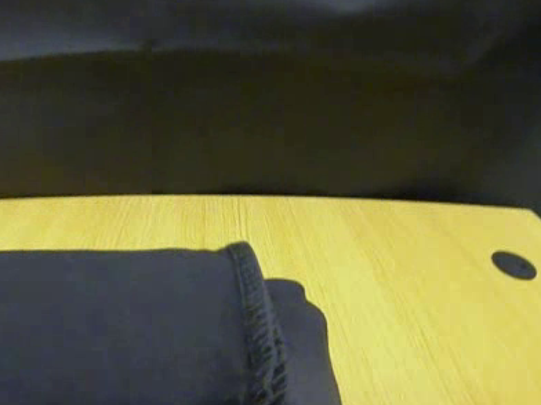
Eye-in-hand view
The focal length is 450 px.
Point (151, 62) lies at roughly 14.5in from the camera.
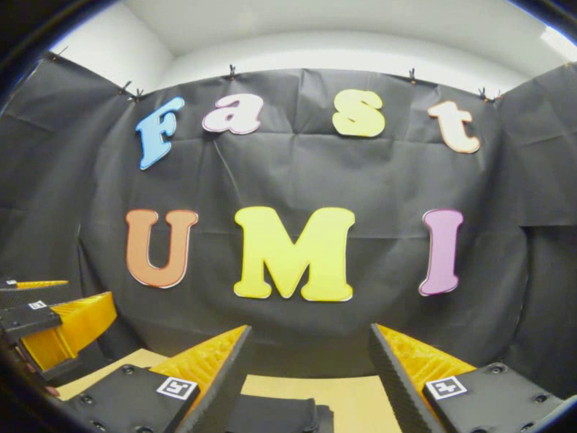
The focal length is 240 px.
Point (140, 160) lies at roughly 33.3in from the camera.
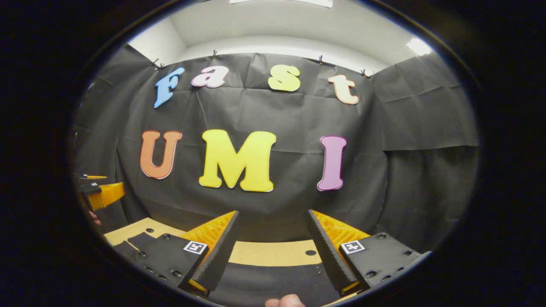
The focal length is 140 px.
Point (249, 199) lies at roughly 26.0in from the camera.
